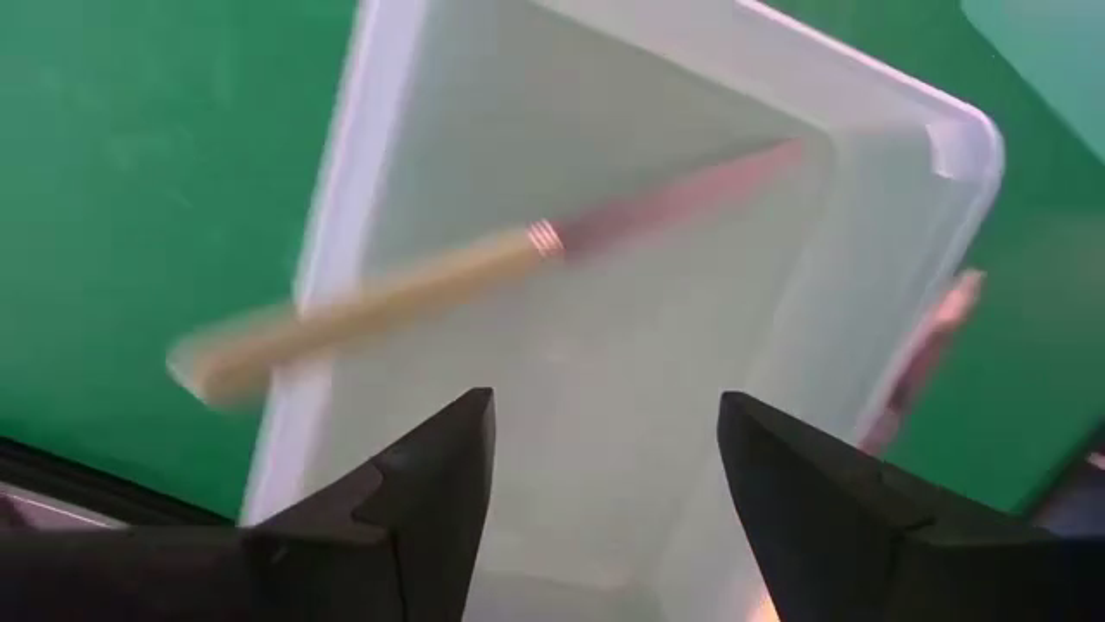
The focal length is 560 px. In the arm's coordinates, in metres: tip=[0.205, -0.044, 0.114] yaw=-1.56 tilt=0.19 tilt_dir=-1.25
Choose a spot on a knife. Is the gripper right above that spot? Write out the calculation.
Knife: pixel (448, 275)
Where the gripper would land: (531, 280)
Error right in the picture ≈ -0.031 m
Error up in the picture ≈ 0.015 m
Picture right, in the arm's axes = (cos(yaw), sin(yaw)) = (cos(-1.56), sin(-1.56)) = (0.011, -1.000)
Picture up, in the arm's axes = (-sin(yaw), cos(yaw)) = (1.000, 0.011)
Move = error right * picture right + error up * picture up = -0.031 * (0.011, -1.000) + 0.015 * (1.000, 0.011) = (0.015, 0.031) m
New position = tip + move = (0.205, -0.044) + (0.015, 0.031) = (0.220, -0.013) m
Distance to move = sqrt(0.015^2 + 0.031^2) = 0.034 m
Lined up (within 0.02 m)? 0.034 >= 0.02, so no
